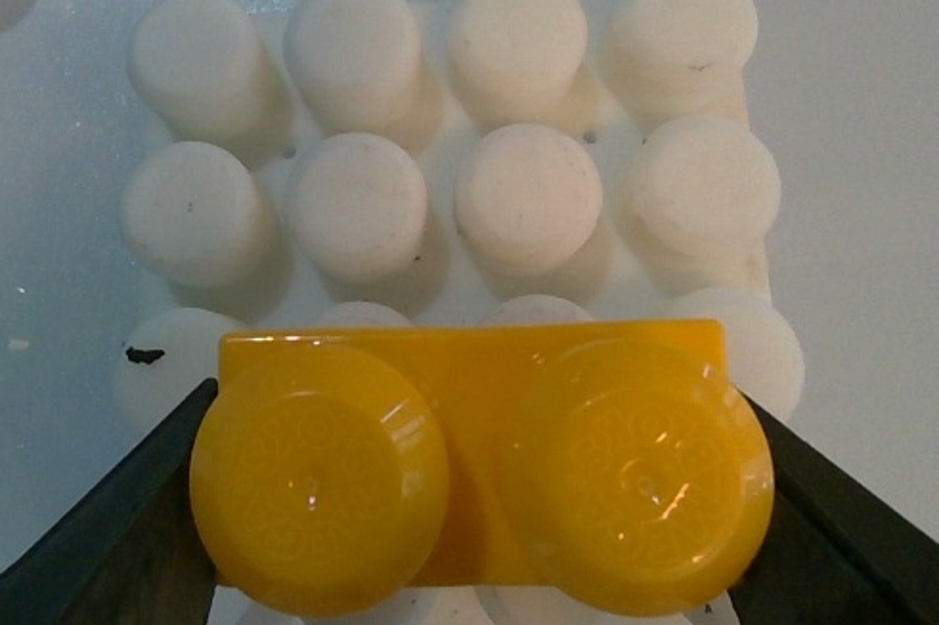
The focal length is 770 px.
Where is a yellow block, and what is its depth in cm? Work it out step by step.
Position in the image: (584, 457)
Endpoints: (192, 468), (771, 468)
Apparent size = 771 - 192 = 579 px
True size ≈ 5.6 cm
Depth = focal length * true size / apparent size = 770 * 5.6 / 579 = 7.4 cm
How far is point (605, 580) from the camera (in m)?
0.070
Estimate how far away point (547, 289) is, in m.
0.140
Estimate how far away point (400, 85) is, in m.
0.143
